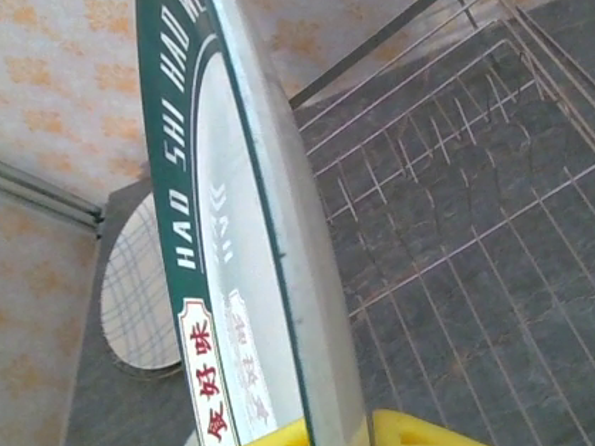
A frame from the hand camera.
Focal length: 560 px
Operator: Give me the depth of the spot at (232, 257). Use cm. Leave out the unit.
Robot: 18
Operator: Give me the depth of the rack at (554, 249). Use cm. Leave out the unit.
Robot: 44
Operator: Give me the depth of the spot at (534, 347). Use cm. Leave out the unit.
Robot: 42
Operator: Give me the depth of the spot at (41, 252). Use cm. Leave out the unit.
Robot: 87
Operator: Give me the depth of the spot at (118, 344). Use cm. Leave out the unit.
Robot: 69
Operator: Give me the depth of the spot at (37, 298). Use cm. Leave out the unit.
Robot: 84
